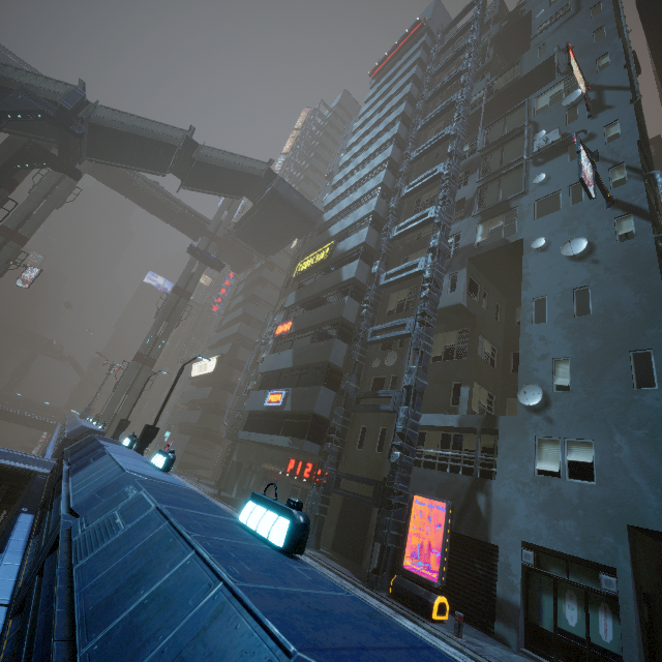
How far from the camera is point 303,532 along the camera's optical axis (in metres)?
3.57

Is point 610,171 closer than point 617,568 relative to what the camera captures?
No

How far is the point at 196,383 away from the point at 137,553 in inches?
1867

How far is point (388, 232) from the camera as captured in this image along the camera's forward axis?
2258 cm

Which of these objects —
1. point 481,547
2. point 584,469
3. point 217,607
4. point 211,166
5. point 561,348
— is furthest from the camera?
point 211,166

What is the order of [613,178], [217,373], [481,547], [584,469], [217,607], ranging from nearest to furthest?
[217,607]
[584,469]
[481,547]
[613,178]
[217,373]

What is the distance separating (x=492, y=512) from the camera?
11.8m

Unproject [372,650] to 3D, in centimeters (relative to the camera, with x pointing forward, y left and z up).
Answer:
(191, -24, -184)

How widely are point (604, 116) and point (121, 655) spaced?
23820 millimetres

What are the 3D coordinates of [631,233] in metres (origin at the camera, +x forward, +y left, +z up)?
(12.78, -11.60, 3.77)

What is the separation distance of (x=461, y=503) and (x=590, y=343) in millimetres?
7546

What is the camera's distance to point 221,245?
4800 cm

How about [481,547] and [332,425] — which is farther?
[332,425]

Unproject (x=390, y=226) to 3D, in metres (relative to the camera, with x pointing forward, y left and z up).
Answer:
(22.92, -4.12, 7.27)

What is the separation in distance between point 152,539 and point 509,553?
39.0 feet

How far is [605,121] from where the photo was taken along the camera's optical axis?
15.9 meters

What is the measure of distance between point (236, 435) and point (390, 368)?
1230 cm

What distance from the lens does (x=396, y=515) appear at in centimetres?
1254

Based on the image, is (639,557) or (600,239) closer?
(639,557)

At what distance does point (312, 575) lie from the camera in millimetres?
3053

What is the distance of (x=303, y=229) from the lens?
116ft

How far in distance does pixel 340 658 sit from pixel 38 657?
2929mm

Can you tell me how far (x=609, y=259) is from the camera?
1278 cm
